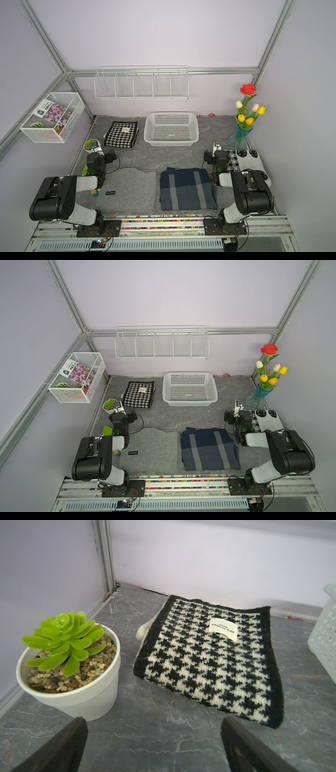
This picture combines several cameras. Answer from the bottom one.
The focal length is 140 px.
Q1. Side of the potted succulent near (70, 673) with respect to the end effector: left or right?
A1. left

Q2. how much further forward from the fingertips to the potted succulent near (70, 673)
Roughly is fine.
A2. roughly 4 cm

